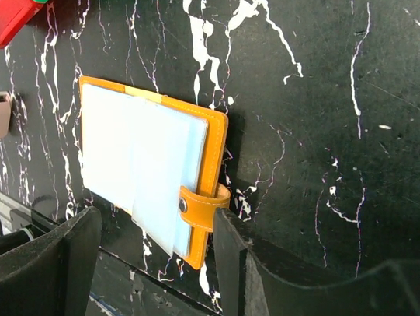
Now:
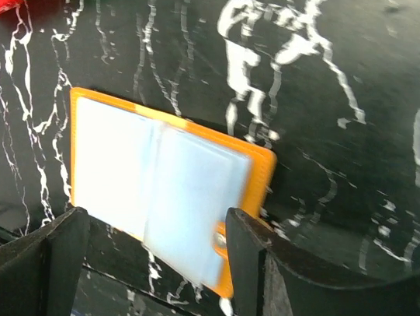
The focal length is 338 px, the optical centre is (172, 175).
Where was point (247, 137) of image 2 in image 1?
[210, 105]
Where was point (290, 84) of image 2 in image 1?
[240, 48]
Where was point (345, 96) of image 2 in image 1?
[285, 52]
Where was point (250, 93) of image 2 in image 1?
[210, 62]
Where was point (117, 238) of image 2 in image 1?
[118, 216]
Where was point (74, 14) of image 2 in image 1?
[84, 14]
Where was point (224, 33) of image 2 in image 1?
[187, 10]
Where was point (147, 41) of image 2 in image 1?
[133, 28]
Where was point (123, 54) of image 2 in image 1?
[117, 43]
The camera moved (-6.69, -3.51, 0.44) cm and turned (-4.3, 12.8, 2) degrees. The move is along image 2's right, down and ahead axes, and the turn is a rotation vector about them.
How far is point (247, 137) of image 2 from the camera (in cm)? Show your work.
Same point in image 1: (210, 105)
Lens distortion: small
With the camera's turn undone = (210, 105) rotated by (4.3, -12.8, -2) degrees = (131, 78)
Disparity in x = 131 - 247 = -116 px
Pixels from centre = 131 - 172 = -41 px
Depth = (focal length · move right - pixels from centre · move ahead) / disparity = (338 · (-6.69) - (-41) · 0.44) / (-116) = (-2261.22 - (-18.04)) / (-116) = -2243.18 / (-116) = 19.3 cm
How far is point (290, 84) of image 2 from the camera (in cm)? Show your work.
Same point in image 1: (240, 48)
Lens distortion: small
With the camera's turn undone = (240, 48) rotated by (4.3, -12.8, -2) degrees = (160, 20)
Disparity in x = 160 - 290 = -130 px
Pixels from centre = 160 - 172 = -12 px
Depth = (focal length · move right - pixels from centre · move ahead) / disparity = (338 · (-6.69) - (-12) · 0.44) / (-130) = (-2261.22 - (-5.28)) / (-130) = -2255.94 / (-130) = 17.4 cm
